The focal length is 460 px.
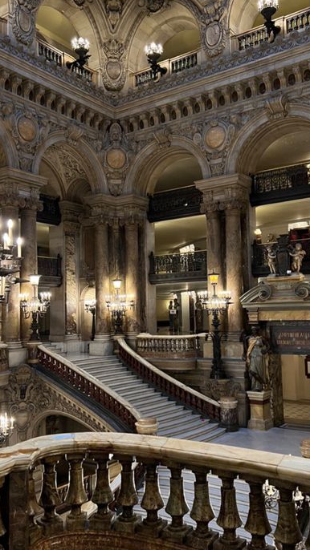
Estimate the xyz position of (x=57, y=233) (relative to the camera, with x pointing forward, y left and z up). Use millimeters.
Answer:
(19743, 4170, 1767)

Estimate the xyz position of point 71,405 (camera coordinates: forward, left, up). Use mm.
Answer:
(13017, 2348, -3685)

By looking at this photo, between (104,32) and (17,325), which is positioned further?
(104,32)

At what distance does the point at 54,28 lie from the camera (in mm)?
19145

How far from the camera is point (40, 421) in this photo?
1417cm

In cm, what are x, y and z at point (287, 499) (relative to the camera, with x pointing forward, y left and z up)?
(277, -79, -135)

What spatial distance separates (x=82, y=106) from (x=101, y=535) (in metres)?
15.8

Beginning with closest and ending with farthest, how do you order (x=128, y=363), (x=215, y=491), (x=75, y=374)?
(x=215, y=491) < (x=75, y=374) < (x=128, y=363)

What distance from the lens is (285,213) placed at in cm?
1899

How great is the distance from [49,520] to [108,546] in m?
0.44

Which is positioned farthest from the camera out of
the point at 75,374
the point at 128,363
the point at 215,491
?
the point at 128,363

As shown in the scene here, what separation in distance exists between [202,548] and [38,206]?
1346 cm

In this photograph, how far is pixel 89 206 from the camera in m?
18.8

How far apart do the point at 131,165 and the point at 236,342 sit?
8015mm

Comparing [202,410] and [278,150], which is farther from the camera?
[278,150]

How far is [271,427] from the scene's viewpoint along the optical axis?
1443 centimetres

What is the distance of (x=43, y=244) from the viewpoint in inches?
986

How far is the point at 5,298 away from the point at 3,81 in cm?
1048

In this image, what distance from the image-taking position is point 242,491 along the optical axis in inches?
353

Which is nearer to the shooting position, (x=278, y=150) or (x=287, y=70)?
(x=287, y=70)

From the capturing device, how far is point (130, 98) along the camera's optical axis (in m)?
17.6

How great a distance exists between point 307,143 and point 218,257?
585 cm

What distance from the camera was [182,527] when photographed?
120 inches
